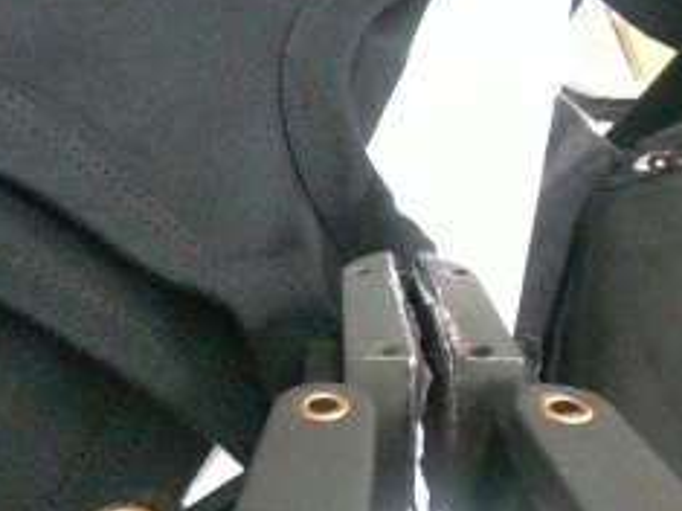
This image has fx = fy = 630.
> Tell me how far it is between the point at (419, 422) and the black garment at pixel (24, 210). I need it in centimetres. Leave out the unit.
7.9
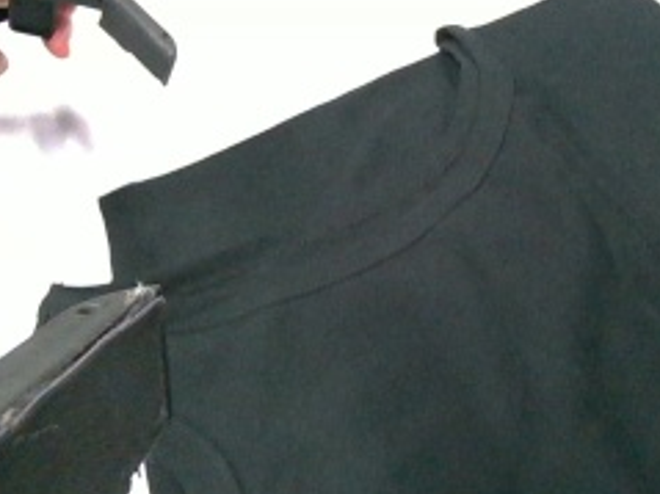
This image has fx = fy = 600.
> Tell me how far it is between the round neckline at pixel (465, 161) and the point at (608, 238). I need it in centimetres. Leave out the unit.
7.4
